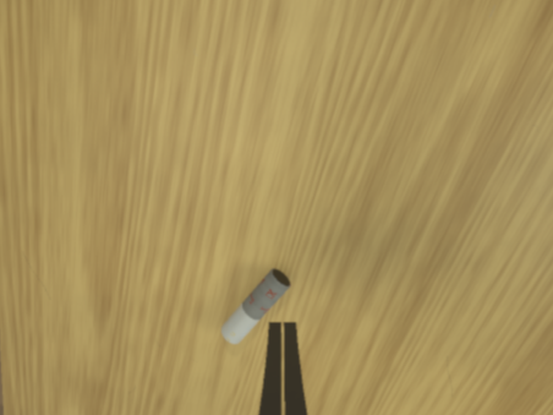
What depth does the camera see the battery at pixel (256,306) at? Report lengths in mm. Tell me briefly.
The battery at pixel (256,306) has a depth from the camera of 167 millimetres.
Compute the depth of point (304,371) in camera coordinates. Report lengths in mm. Tell me briefly.
The distance from the camera to point (304,371) is 198 millimetres.
what depth is point (92,369) at
Report lengths in mm. Tell me briefly.
The camera sees point (92,369) at a depth of 203 millimetres.
What distance is point (16,43) from the camera at? Report lengths in mm. Tell me briefly.
Looking through the camera, point (16,43) is about 144 millimetres away.
what is distance of point (344,120) to the camera
Report lengths in mm. Tell me briefly.
The camera sees point (344,120) at a depth of 150 millimetres.
Which is at less depth: point (458,233) or point (196,331)? Tell me briefly.
Looking at point (458,233) and point (196,331), the camera sits closer to point (458,233).
Quick one: depth of point (49,202)? Report lengths in mm. Tell me briefly.
Point (49,202) appears at a camera distance of 168 millimetres.
